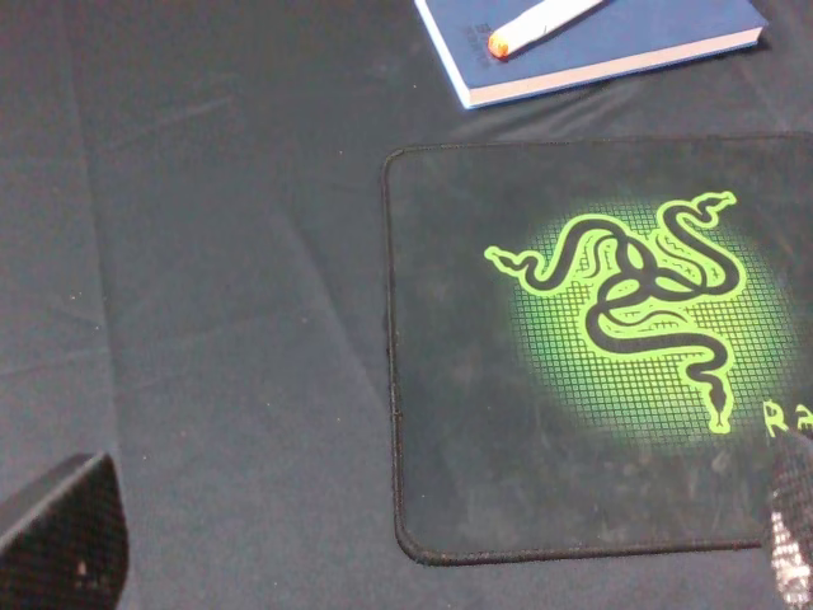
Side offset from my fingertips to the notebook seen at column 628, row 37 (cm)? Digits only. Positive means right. 14
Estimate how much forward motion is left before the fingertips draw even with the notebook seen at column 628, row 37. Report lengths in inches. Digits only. 17
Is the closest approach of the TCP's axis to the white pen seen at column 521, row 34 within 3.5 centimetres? No.
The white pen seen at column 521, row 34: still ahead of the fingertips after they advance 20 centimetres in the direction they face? Yes.
